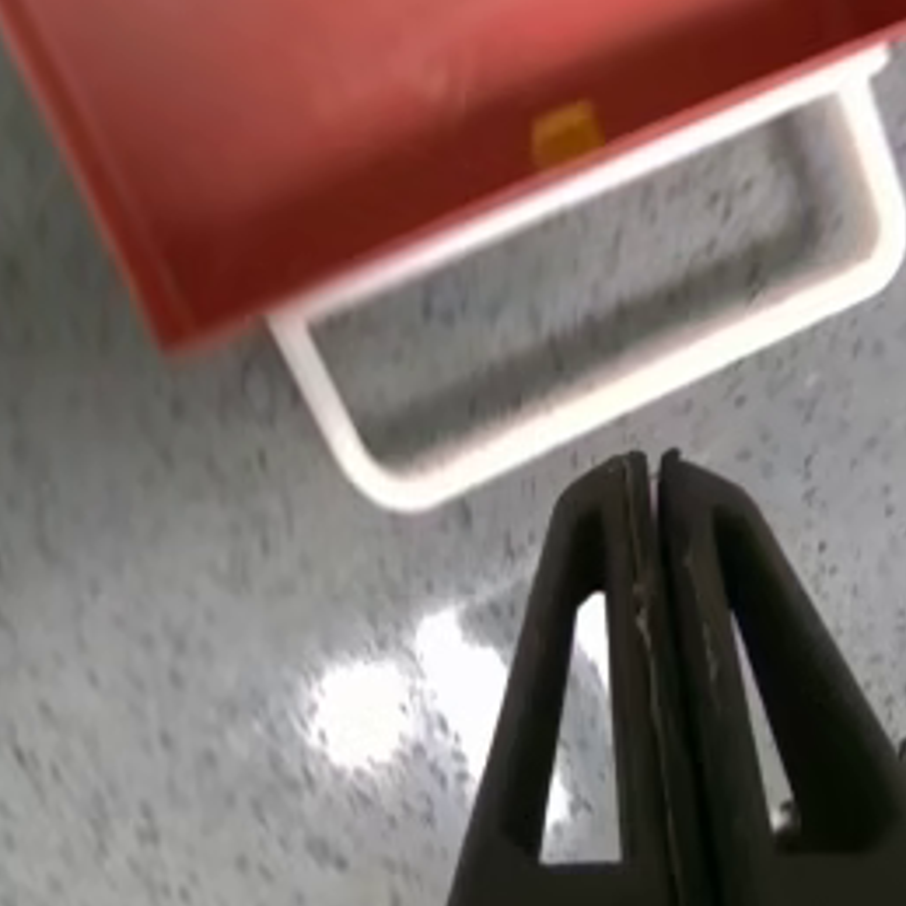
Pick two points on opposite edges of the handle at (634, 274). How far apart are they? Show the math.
Real size ≈ 14.8 cm
Edges: (319, 424), (891, 153)
Apparent size = √((891 − 319)² + (424 − 153)²) = 633 px
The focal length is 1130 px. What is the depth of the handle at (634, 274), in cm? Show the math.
Depth = focal length × real size / apparent size = 1130 × 14.8 / 633 = 26.4 cm
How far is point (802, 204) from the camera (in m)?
0.30
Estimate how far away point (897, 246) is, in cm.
27.2
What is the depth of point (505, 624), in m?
0.30
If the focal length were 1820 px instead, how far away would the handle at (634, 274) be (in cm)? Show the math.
Depth = focal length × real size / apparent size = 1820 × 14.8 / 633 = 42.6 cm
